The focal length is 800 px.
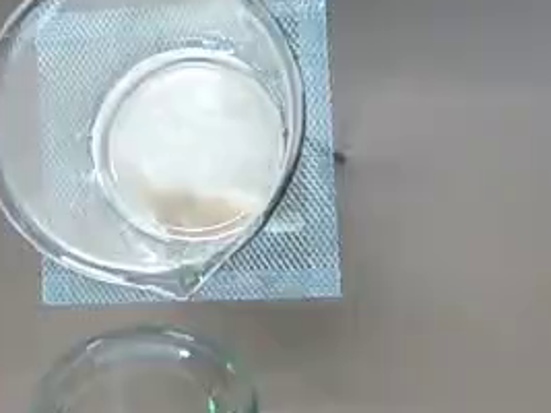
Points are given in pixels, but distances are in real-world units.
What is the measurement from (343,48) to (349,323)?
0.156 m

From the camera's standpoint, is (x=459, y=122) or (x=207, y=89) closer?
(x=207, y=89)

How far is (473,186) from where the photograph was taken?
45.8 cm

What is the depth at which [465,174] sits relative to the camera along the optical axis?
458 mm

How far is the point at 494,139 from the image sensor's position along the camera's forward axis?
1.499 ft

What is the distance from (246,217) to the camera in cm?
33.0

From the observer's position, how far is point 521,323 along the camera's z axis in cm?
45.8

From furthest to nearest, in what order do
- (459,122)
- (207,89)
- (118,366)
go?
(459,122)
(207,89)
(118,366)

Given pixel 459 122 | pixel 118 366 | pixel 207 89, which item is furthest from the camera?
pixel 459 122

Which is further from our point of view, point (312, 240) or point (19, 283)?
point (19, 283)

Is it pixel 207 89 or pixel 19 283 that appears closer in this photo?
pixel 207 89

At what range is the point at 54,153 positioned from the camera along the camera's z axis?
13.09 inches

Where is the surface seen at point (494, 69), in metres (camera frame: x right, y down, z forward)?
(0.121, -0.077, 0.456)

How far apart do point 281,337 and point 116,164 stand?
6.94 inches

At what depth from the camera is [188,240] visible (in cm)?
33.1

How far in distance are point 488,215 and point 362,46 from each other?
118mm

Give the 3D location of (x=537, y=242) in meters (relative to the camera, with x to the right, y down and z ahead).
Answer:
(0.144, 0.019, 0.457)

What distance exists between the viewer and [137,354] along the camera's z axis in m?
0.147

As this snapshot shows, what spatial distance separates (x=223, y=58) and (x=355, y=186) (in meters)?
0.156

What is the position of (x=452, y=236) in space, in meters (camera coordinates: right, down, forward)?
(0.098, 0.016, 0.459)

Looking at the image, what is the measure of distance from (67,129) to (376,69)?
0.650 feet

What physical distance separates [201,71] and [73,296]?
4.31 inches

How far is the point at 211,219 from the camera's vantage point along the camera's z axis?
1.082ft
